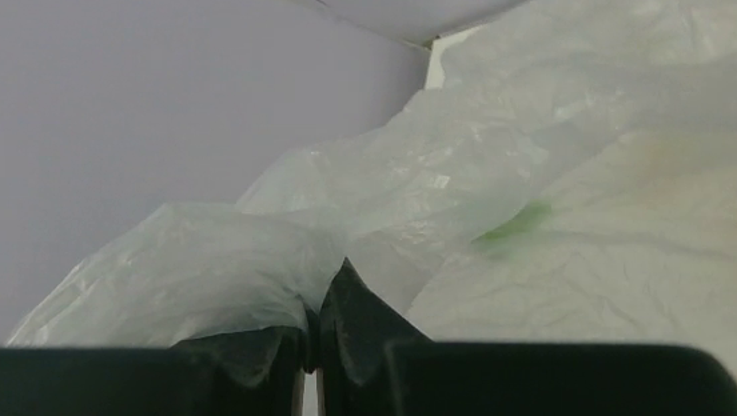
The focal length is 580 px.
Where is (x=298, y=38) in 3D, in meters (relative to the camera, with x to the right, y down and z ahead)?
(-0.091, -0.221, 0.736)

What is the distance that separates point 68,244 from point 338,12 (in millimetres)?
434

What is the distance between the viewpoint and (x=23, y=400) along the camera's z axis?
3.1 cm

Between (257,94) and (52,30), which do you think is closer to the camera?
(52,30)

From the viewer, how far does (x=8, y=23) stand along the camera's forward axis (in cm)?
58.7

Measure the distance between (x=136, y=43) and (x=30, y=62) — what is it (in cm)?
11.7

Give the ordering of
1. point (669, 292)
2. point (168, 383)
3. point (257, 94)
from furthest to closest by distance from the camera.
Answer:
point (257, 94)
point (669, 292)
point (168, 383)

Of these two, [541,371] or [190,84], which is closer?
[541,371]

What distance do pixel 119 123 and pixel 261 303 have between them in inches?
24.45

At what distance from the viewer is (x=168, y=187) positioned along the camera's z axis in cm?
67.5

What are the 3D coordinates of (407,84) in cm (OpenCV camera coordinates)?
(5.4, -17.4, 81.4)

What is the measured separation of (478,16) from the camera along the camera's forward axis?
26.68 inches

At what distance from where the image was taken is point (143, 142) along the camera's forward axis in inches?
25.92

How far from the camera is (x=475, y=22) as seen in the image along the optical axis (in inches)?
27.17

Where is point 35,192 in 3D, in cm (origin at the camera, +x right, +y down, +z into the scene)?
(-36.7, -1.6, 60.9)

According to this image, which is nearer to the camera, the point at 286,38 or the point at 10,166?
the point at 10,166

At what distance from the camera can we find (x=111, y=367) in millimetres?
32

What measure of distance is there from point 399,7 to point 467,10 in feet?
0.268

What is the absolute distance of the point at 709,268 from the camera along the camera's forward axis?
0.385 m

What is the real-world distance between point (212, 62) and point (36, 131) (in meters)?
0.215

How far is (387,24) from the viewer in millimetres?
752

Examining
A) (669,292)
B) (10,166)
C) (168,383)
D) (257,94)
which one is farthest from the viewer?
(257,94)
